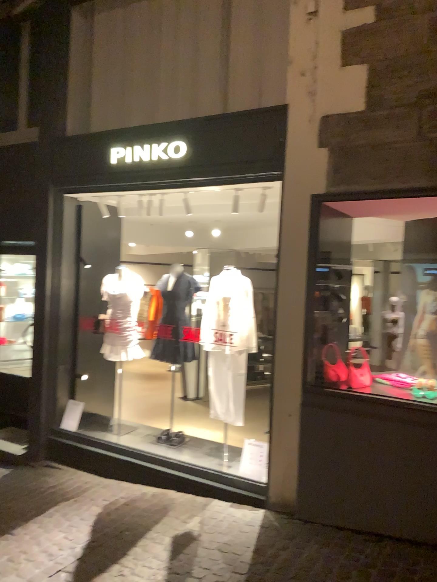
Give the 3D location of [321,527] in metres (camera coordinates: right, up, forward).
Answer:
(0.72, -1.69, 3.37)

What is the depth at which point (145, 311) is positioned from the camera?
15.7 ft

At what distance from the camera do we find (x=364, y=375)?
141 inches

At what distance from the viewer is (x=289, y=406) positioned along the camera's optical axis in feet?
12.0

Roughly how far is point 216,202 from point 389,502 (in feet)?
9.81

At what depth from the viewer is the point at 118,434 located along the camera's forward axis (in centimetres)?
496

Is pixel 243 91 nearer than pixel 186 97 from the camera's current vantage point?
Yes

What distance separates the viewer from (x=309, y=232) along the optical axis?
3611 mm

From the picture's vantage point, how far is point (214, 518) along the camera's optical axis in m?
3.59

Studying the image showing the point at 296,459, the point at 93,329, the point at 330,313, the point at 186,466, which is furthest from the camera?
the point at 93,329

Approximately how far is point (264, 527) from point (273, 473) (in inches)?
15.5

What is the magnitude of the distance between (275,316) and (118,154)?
6.86 ft

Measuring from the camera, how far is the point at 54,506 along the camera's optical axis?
3.87 m

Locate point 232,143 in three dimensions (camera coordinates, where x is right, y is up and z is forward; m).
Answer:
(0.12, 1.14, 3.90)

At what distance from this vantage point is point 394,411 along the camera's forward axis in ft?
10.6

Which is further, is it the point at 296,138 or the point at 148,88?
the point at 148,88

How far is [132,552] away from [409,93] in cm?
353

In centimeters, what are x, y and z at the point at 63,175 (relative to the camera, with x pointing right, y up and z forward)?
(-152, 109, 481)

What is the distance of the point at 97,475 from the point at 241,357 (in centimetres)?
173

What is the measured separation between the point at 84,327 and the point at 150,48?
9.35 ft

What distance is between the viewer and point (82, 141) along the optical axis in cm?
469

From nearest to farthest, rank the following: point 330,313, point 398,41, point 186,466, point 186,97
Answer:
point 398,41, point 330,313, point 186,466, point 186,97

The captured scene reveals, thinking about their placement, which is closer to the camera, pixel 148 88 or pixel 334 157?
pixel 334 157
